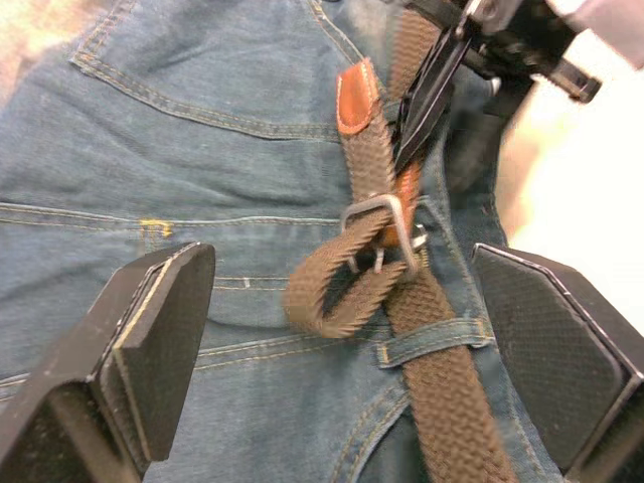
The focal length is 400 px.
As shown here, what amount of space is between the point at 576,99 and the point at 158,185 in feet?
0.741

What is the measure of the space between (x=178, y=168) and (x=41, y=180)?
0.074 m

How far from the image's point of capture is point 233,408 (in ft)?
0.613

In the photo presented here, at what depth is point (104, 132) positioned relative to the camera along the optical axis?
0.236 meters

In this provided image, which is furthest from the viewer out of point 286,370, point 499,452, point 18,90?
point 18,90

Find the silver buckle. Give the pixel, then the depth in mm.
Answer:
[388, 231], 199 mm

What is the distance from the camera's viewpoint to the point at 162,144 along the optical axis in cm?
24.1

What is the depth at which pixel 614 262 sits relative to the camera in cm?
23.8

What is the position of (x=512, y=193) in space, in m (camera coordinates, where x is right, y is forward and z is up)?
(0.125, 0.254, 0.029)

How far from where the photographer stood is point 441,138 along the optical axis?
215mm

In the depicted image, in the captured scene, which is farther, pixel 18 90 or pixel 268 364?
pixel 18 90

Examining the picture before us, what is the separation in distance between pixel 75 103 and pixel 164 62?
0.201ft

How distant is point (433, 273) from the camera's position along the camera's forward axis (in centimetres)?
20.7

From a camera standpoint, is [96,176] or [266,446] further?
[96,176]

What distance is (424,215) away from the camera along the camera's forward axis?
208 mm

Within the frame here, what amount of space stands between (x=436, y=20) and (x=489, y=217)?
116 mm

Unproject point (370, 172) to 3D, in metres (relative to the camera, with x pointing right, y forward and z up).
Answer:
(0.028, 0.214, 0.035)

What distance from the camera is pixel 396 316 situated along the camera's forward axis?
0.202 m
